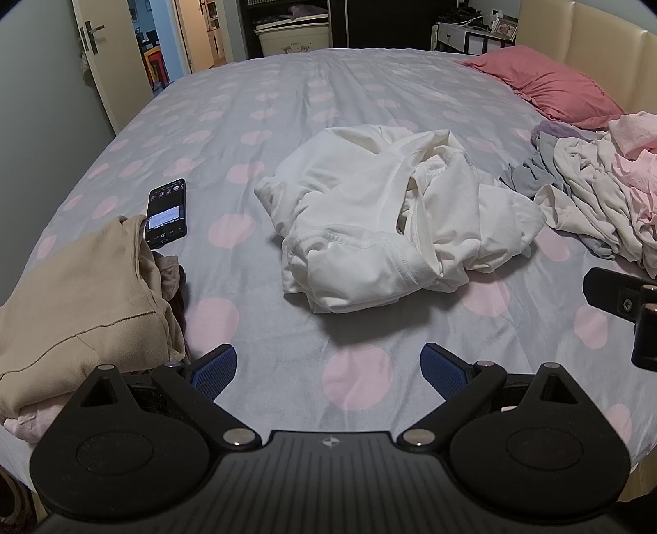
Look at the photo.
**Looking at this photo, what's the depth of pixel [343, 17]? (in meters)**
1.658 m

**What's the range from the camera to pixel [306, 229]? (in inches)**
11.0 in

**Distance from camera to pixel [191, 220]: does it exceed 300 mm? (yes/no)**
Yes

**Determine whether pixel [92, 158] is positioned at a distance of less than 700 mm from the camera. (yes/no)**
No

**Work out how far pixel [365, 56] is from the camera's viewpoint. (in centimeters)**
108.4 cm

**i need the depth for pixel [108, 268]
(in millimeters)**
234 mm

